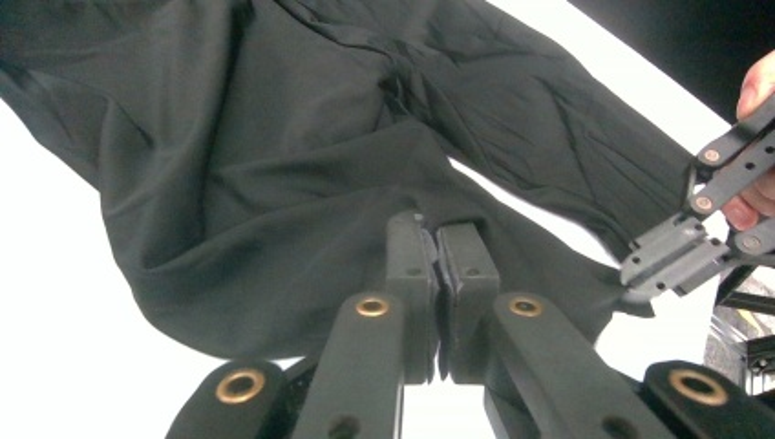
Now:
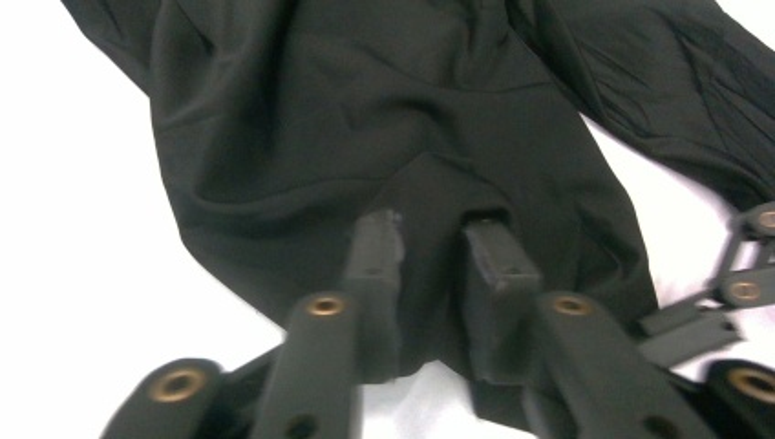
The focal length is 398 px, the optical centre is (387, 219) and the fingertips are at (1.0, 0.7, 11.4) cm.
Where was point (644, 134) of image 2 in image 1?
[527, 185]
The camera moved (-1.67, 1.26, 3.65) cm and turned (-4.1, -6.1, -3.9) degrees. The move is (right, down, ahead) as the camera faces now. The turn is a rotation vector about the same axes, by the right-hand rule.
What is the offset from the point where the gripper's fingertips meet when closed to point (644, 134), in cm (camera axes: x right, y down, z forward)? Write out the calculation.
Same point in image 1: (527, 185)
Lens distortion: small
With the camera's turn undone = (527, 185) rotated by (4.1, 6.1, 3.9) degrees = (581, 166)
Parallax in x = 581 - 644 = -63 px
Pixels from centre = 581 - 387 = 194 px
Depth = (focal length × move right - pixels from centre × move ahead) / parallax = (398 × (-1.67) - 194 × 3.65) / (-63) = (-664.66 - 708.1) / (-63) = -1372.76 / (-63) = 21.8 cm
Right of the camera = (x - centre x) × depth / focal length = (644 - 387) × 21.8 / 398 = 14.1 cm
Down from the camera = (y - centre y) × depth / focal length = (134 - 219) × 21.8 / 398 = -4.7 cm
Offset = (right, down, depth) - fingertips = (14.1, -4.7, 21.8) - (1.0, 0.7, 11.4) = (13.1, -5.4, 10.4) cm
Between the fingers? no
